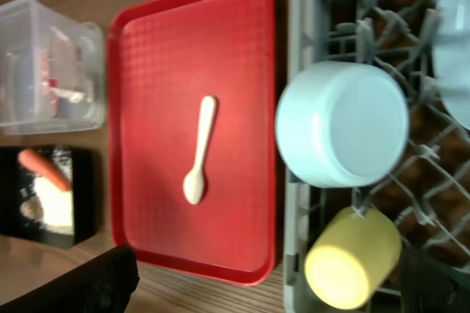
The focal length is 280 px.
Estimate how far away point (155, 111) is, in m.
0.444
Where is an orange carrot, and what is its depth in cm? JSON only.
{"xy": [31, 160], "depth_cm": 53.2}
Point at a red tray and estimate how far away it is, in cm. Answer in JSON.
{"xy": [192, 47], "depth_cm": 41.1}
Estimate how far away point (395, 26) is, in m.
0.281
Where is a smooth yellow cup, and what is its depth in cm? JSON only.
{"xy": [352, 256], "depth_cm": 22.4}
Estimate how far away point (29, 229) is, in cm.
58.8
